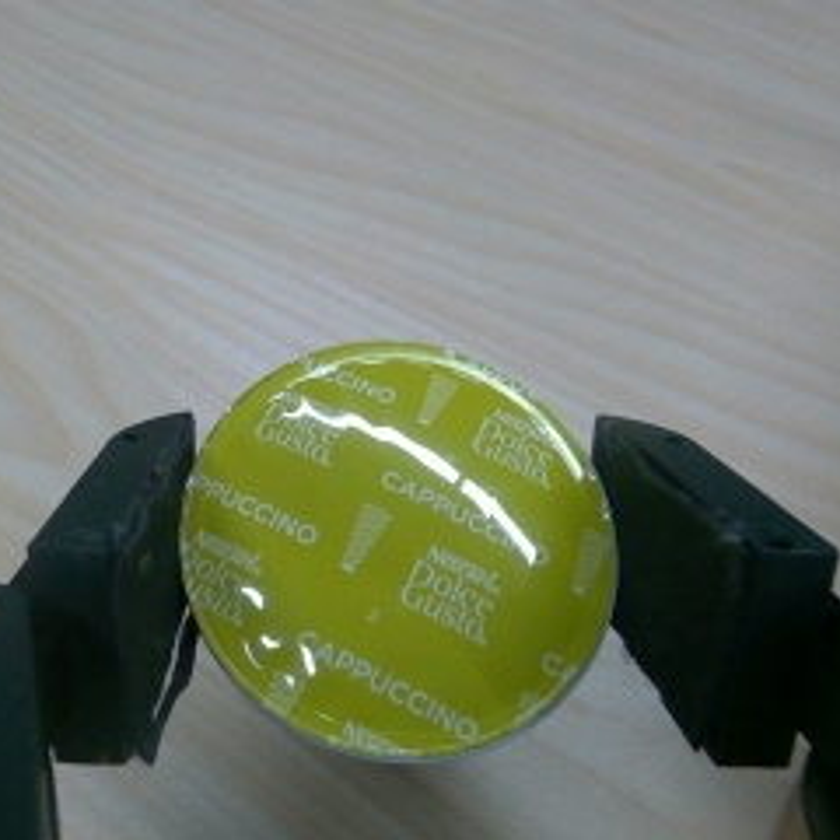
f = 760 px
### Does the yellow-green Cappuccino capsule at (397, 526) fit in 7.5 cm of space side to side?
Yep.

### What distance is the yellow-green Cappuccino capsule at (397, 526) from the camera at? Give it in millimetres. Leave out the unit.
77

